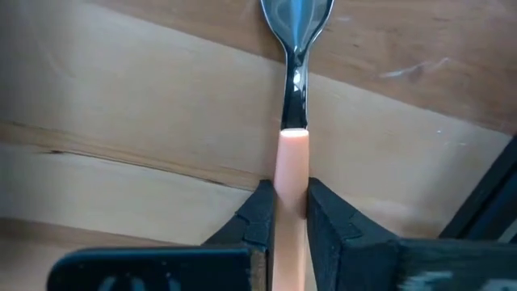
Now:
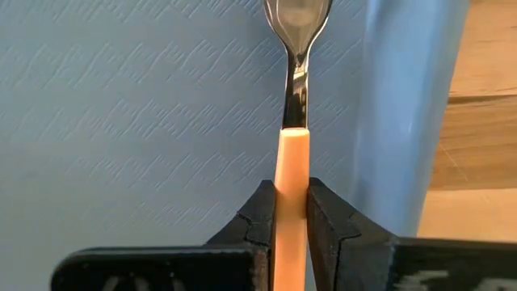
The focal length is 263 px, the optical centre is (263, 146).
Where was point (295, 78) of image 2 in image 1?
moved
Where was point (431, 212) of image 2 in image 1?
[107, 53]
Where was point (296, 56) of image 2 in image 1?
moved
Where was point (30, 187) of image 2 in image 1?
out of view
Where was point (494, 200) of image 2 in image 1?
[206, 63]
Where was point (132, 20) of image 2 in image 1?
out of view
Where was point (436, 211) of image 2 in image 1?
[115, 52]
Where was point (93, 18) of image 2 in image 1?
out of view
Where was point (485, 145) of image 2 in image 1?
out of view
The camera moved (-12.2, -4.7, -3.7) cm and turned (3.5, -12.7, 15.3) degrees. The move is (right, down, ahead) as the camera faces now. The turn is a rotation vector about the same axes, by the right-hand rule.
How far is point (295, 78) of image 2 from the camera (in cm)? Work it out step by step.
Match in image 1: it moved, so can't triangulate
Depth by eye ≈ 9.7 cm
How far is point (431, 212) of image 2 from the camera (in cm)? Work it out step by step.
Match in image 1: (107, 53)
Lens distortion: small
With the camera's turn undone = (107, 53) rotated by (-3.5, 12.7, -15.3) degrees = (165, 111)
Shift in x = 165 - 431 = -266 px
Pixels from centre = 165 - 263 = -98 px
Depth = (focal length * move right - pixels from centre * move ahead) / shift = (263 * (-12.2) - (-98) * (-3.7)) / (-266) = (-3208.6 - 362.6) / (-266) = -3571.2 / (-266) = 13.4 cm
